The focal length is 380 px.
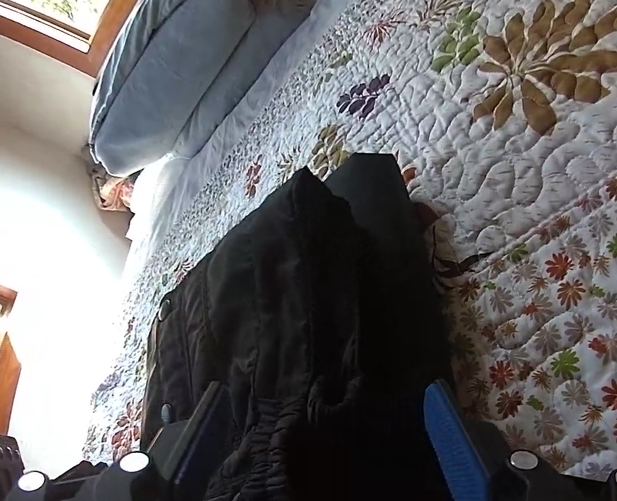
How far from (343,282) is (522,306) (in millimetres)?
91

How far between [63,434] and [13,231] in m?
1.183

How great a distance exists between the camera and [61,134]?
2205mm

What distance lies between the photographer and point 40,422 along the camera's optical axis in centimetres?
128.0

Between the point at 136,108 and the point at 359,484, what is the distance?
110.5 cm

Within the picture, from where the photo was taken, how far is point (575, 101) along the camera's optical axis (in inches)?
6.65

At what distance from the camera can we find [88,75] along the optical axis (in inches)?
76.81

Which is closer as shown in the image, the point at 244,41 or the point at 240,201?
the point at 240,201

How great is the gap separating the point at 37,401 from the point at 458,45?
1.949 m

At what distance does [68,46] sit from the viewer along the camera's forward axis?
177.0cm

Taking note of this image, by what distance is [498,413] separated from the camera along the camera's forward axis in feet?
0.495

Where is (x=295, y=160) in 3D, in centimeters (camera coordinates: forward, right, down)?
(48.5, -1.8, -11.7)

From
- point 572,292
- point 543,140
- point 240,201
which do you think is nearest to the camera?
point 572,292

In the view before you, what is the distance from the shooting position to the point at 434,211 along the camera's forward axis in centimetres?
24.0

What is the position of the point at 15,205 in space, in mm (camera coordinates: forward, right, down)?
(1800, -1784, -321)

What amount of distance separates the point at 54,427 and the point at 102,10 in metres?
2.301

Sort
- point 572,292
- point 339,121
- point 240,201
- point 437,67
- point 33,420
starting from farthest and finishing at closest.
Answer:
point 33,420 → point 240,201 → point 339,121 → point 437,67 → point 572,292

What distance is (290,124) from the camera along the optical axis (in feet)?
1.843

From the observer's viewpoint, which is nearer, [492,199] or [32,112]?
[492,199]

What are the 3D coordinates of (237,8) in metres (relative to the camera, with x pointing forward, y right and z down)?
(0.816, -0.187, -0.622)

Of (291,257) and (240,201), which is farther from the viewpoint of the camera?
(240,201)

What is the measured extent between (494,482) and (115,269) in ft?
7.729

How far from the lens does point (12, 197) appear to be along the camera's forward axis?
1808 mm
